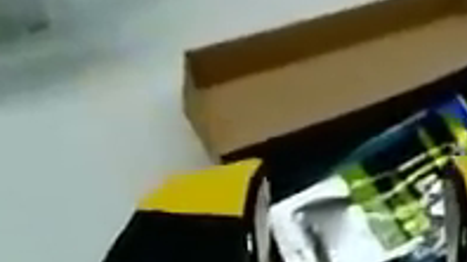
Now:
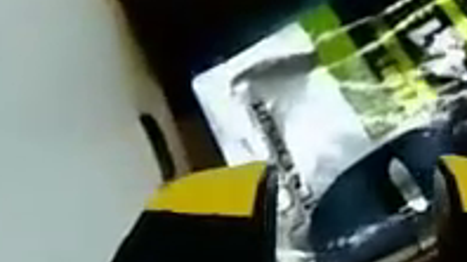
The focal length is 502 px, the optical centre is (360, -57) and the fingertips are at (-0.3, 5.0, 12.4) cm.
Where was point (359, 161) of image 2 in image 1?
out of view
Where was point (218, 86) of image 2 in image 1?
[282, 215]
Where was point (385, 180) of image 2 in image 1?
out of view
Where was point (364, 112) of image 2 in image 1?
[382, 234]
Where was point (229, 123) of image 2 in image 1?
[289, 239]
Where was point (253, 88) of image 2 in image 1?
[306, 217]
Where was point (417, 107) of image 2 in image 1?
[418, 232]
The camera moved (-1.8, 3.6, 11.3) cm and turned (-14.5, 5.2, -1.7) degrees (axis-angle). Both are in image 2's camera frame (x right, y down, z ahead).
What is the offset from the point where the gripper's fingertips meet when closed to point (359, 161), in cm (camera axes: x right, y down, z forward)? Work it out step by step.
In image 1: out of view, so can't triangulate
Depth by eye ≈ 20.6 cm
Right of the camera ≈ 0.0 cm
Down from the camera ≈ 9.6 cm
From the fingertips = (right, down, depth) - fingertips = (0.0, 9.6, 20.6) - (-0.3, 5.0, 12.4) = (0.3, 4.6, 8.2) cm
If I closed now, would that point be between the fingertips? no
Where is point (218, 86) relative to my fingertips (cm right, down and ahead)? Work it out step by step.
In image 1: (282, 215)
Lens distortion: too large to triangulate
Depth by eye ≈ 23.8 cm
Right of the camera ≈ -7.1 cm
Down from the camera ≈ 7.1 cm
From the fingertips = (right, down, depth) - fingertips = (-7.1, 7.1, 23.8) - (-0.3, 5.0, 12.4) = (-6.8, 2.1, 11.4) cm
If I closed now, would that point be between the fingertips? no
